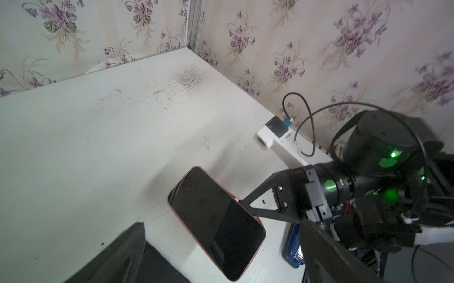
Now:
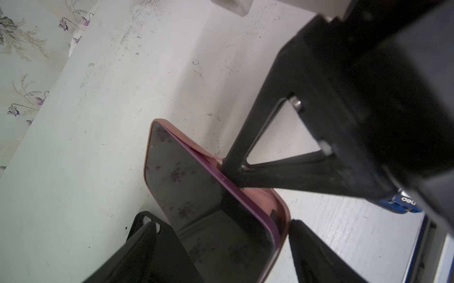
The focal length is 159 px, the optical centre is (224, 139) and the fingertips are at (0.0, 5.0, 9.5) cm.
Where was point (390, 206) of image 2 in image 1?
[292, 261]
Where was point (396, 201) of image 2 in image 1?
[296, 256]
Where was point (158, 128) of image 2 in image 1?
[196, 171]
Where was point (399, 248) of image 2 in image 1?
out of view
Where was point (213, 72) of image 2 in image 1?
[215, 150]
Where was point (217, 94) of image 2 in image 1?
[215, 164]
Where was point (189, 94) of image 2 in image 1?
[197, 155]
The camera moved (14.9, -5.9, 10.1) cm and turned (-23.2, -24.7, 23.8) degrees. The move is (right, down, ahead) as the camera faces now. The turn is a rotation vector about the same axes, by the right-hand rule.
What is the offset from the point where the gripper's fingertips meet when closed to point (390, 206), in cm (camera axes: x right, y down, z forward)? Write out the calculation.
Same point in image 1: (292, 261)
Lens distortion: small, but non-square pixels can throw off triangulation
Depth: about 16.7 cm
Right of the camera: about 17.5 cm
Down from the camera: about 6.5 cm
Offset = (right, down, depth) - fingertips = (17.5, 6.5, 16.7) - (0.0, 5.0, 9.5) = (17.5, 1.5, 7.2) cm
If I closed now, would that point be between the fingertips? no
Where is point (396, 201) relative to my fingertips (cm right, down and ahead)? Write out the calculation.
Same point in image 1: (296, 256)
Lens distortion: small, but non-square pixels can throw off triangulation
Depth: about 15.2 cm
Right of the camera: about 16.5 cm
Down from the camera: about 5.5 cm
Offset = (right, down, depth) - fingertips = (16.5, 5.5, 15.2) - (0.0, 5.0, 9.5) = (16.5, 0.5, 5.7) cm
If I closed now, would that point be between the fingertips? no
